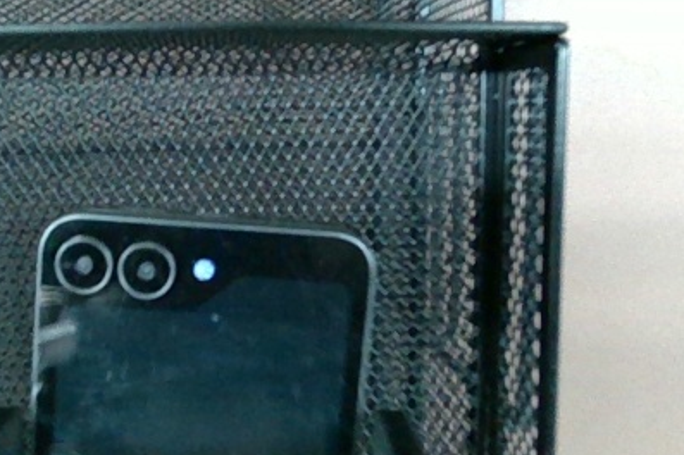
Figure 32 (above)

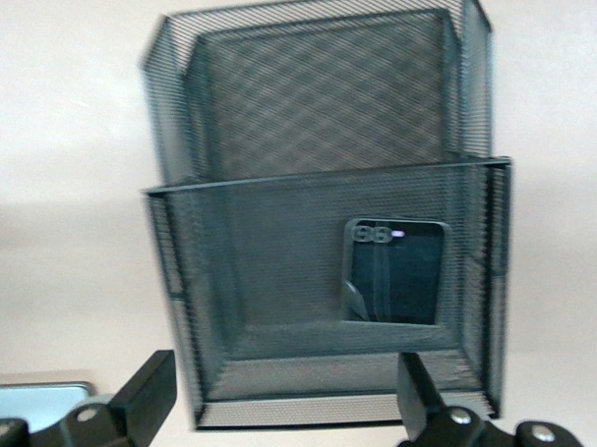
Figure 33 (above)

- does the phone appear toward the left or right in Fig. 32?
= left
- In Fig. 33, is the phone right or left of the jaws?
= right
